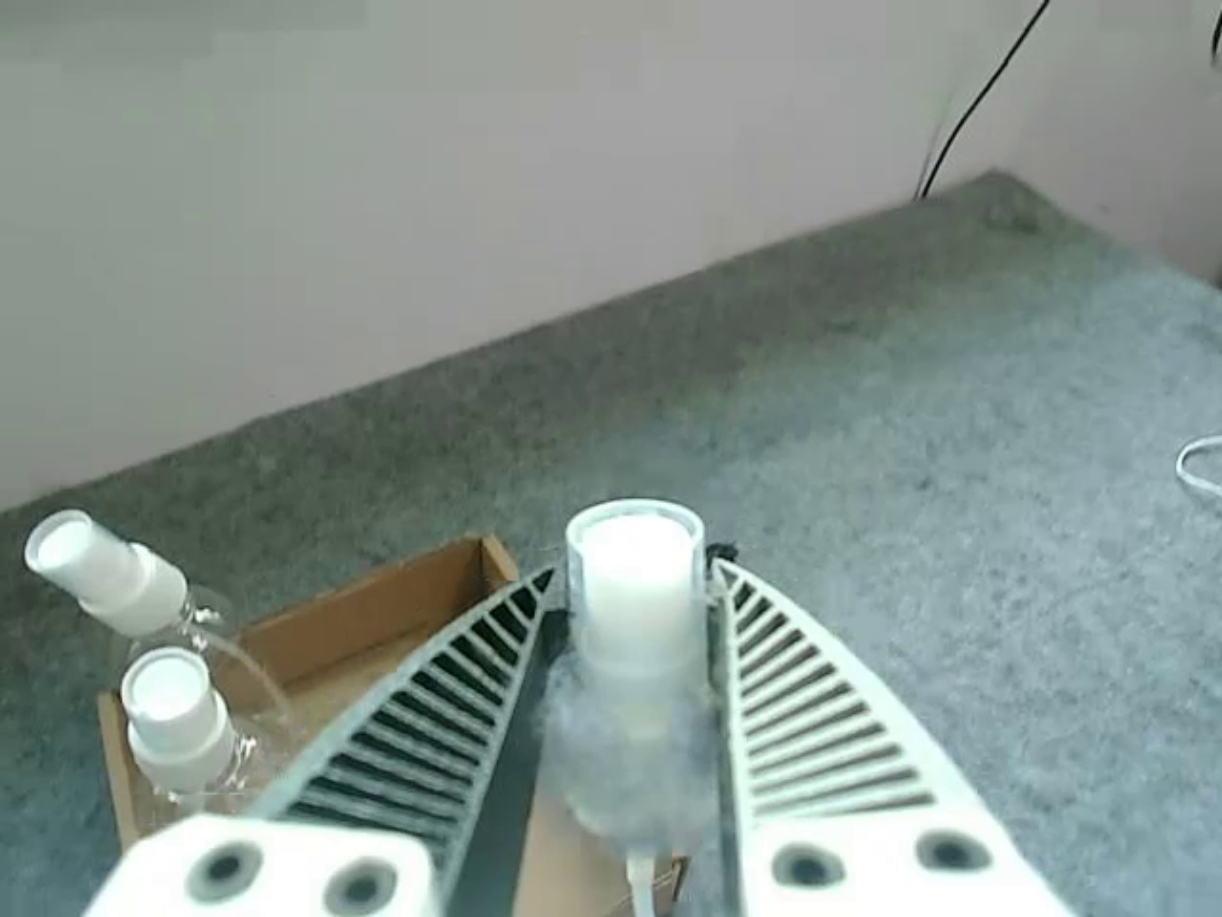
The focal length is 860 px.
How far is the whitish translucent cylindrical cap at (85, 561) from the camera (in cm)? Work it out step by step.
True size ≈ 4.5 cm
Opposite edges: (35, 530), (178, 618)
Size in pixels = √((178 − 35)² + (618 − 530)²) = 168 px
Distance = focal length × true size ÷ size in pixels = 860 × 4.5 ÷ 168 = 23.0 cm
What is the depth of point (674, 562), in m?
0.119
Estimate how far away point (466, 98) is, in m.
0.420
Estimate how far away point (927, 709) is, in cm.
34.9
